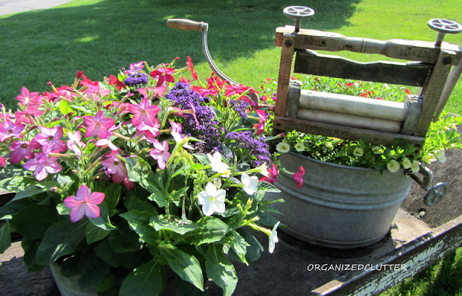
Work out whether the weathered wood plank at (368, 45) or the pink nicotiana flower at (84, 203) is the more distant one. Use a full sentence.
Of the pair the weathered wood plank at (368, 45) and the pink nicotiana flower at (84, 203), the one farther out is the weathered wood plank.

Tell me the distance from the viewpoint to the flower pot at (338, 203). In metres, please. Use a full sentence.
Measured from the camera, the flower pot at (338, 203) is 1.429m away.

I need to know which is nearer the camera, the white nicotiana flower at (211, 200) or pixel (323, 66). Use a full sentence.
Between the white nicotiana flower at (211, 200) and pixel (323, 66), the one that comes first in depth is the white nicotiana flower at (211, 200).

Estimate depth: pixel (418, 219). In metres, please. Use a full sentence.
The estimated depth of pixel (418, 219) from the camera is 1.691m.

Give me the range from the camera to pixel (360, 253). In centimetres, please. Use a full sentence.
The z-distance from the camera to pixel (360, 253) is 150.1cm.

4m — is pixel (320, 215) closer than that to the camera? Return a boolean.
true

